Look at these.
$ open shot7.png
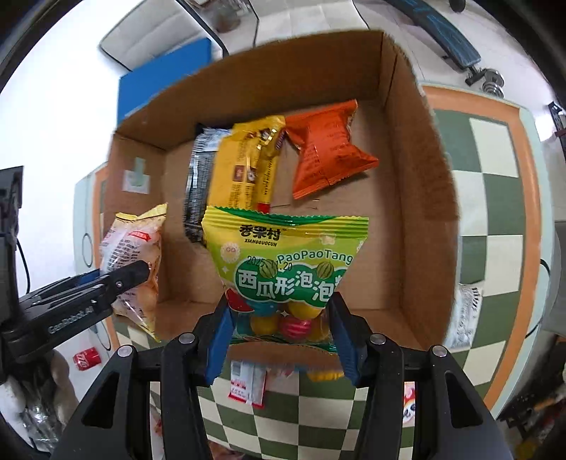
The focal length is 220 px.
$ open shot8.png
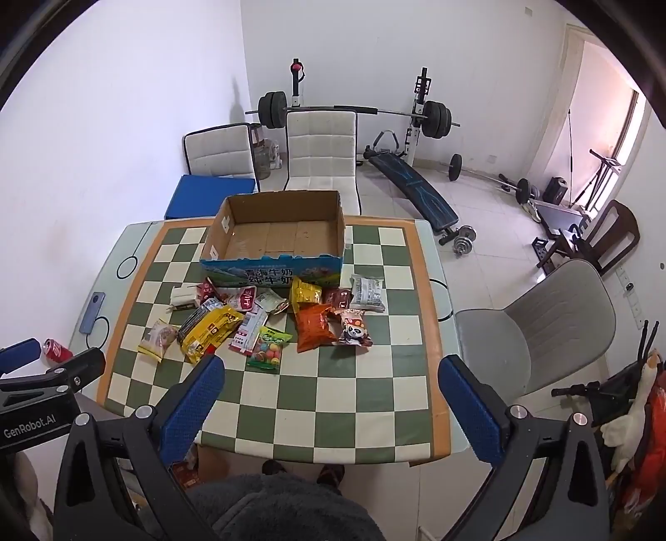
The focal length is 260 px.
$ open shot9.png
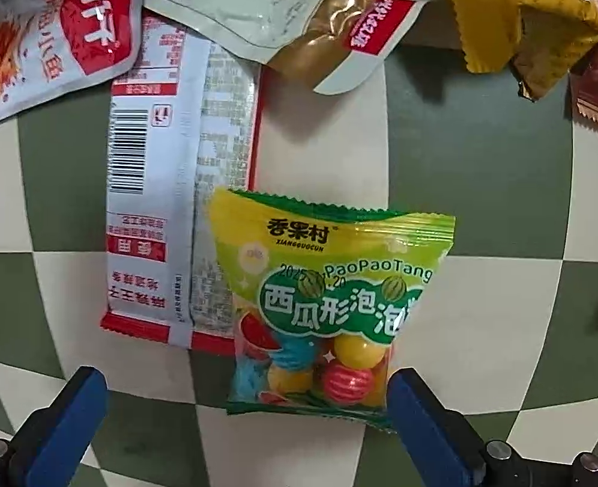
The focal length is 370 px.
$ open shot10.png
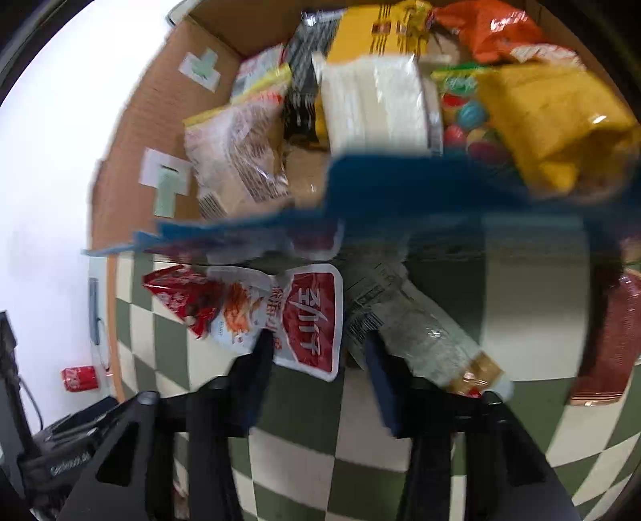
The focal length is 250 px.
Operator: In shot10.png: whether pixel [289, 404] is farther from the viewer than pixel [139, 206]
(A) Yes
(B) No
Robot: (A) Yes
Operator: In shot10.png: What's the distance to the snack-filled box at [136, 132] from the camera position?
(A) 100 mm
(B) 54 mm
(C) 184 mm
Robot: (A) 100 mm
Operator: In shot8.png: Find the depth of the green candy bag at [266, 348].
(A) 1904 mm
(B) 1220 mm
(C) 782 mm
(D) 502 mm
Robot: (D) 502 mm
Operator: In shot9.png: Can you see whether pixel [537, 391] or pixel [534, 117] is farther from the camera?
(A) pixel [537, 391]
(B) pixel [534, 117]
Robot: (A) pixel [537, 391]
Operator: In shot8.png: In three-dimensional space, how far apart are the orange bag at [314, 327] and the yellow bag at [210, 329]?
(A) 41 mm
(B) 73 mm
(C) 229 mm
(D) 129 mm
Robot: (C) 229 mm
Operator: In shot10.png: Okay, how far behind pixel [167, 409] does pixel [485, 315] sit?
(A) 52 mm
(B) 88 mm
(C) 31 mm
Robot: (A) 52 mm
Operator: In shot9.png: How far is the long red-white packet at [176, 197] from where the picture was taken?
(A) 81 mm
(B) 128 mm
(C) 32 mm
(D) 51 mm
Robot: (B) 128 mm
